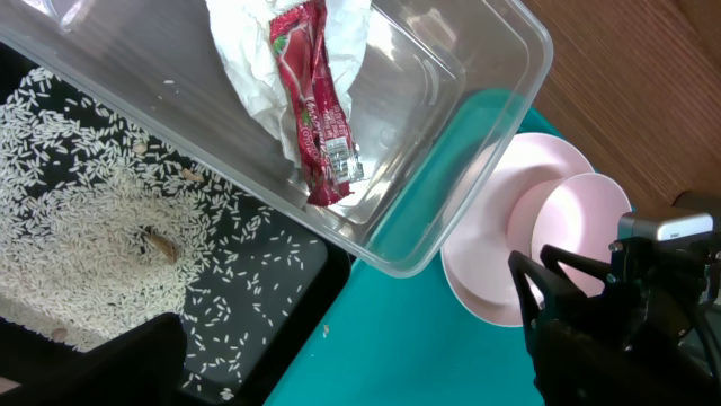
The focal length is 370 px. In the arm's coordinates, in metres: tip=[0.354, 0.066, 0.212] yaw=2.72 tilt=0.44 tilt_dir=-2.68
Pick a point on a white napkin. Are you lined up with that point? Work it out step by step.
White napkin: at (241, 17)
Going straight down, the gripper lands at: (285, 215)
Gap right in the picture ≈ -0.030 m
Gap up in the picture ≈ 0.138 m
Picture right, in the arm's axes = (cos(yaw), sin(yaw)) = (cos(2.72), sin(2.72)) = (-0.912, 0.409)
Picture up, in the arm's axes = (-sin(yaw), cos(yaw)) = (-0.409, -0.912)
Move = gap right × picture right + gap up × picture up = -0.030 × (-0.912, 0.409) + 0.138 × (-0.409, -0.912) = (-0.029, -0.138) m
Goal = tip + move = (0.354, 0.066) + (-0.029, -0.138) = (0.325, -0.072) m
Length of the move = √((-0.029)² + (-0.138)²) = 0.141 m
Lined up (within 0.02 m)? 0.141 ≥ 0.02, so no
